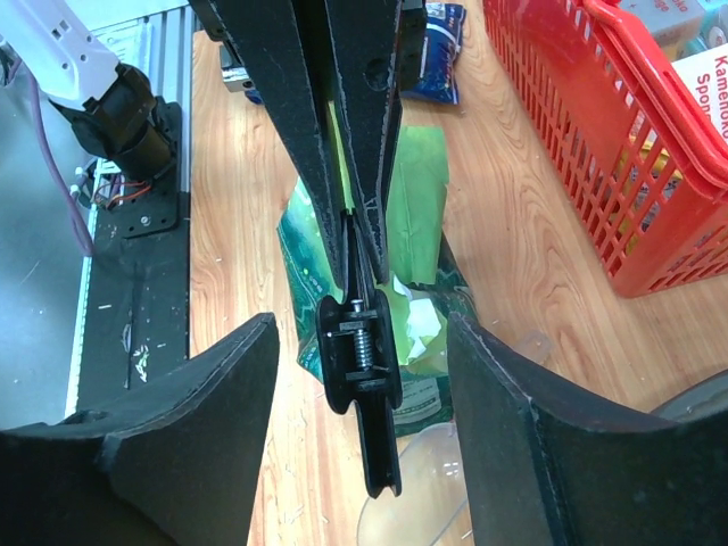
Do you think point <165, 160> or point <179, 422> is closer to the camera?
Point <179, 422>.
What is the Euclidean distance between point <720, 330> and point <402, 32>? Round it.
0.41 m.
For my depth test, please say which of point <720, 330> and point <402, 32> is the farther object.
Point <720, 330>.
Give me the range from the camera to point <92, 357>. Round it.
0.51 m.
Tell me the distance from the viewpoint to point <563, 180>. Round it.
0.48 m.
